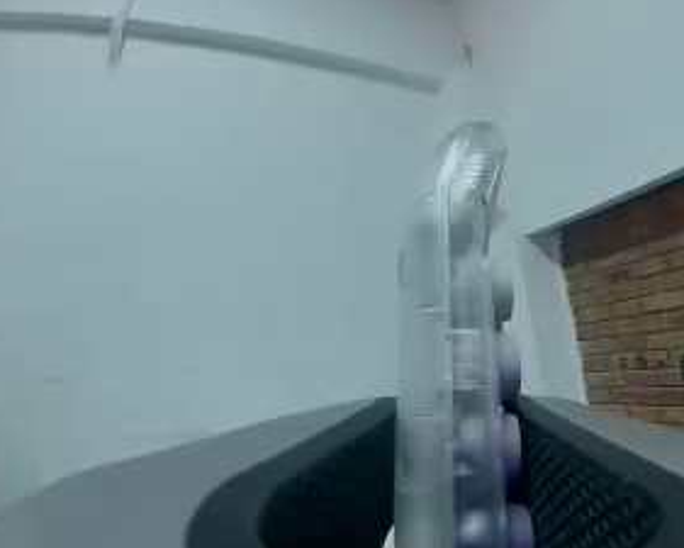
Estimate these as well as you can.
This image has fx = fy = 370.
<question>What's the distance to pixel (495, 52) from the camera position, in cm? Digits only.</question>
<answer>141.3</answer>
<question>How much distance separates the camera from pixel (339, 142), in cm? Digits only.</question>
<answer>135.5</answer>
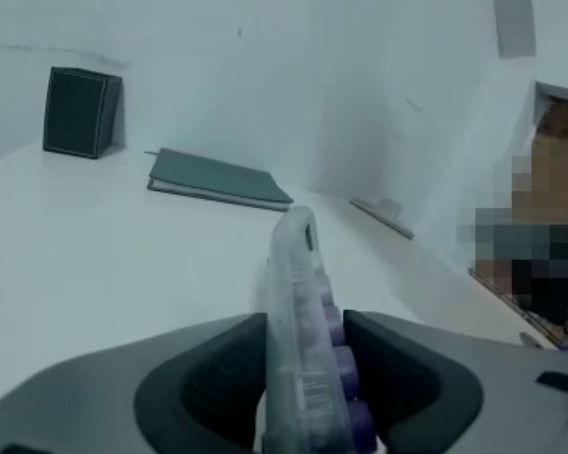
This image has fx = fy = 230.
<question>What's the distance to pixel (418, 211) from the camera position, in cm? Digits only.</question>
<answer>77.2</answer>
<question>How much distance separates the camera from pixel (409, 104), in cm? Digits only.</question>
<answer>51.9</answer>
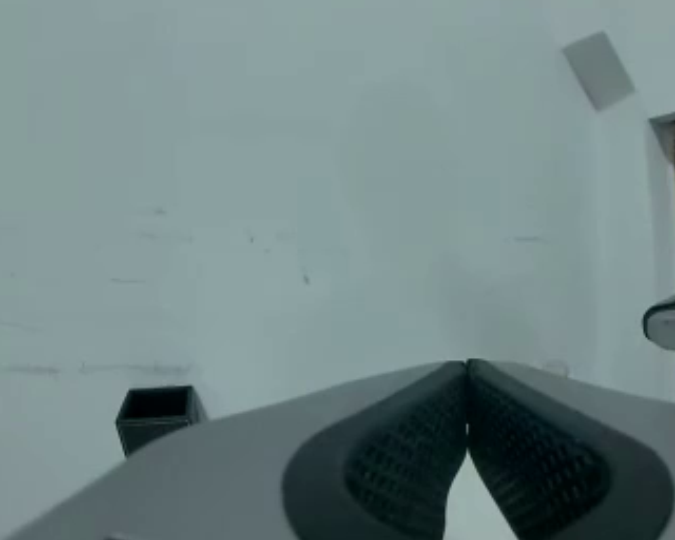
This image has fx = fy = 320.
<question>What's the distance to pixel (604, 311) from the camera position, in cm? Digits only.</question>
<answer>74.0</answer>
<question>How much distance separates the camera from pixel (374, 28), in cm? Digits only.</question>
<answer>49.9</answer>
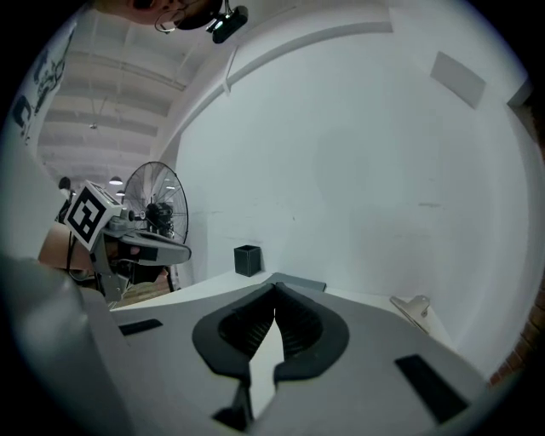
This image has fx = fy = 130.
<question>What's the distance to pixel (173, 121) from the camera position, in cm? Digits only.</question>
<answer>175.7</answer>
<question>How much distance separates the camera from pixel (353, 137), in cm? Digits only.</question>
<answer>38.3</answer>
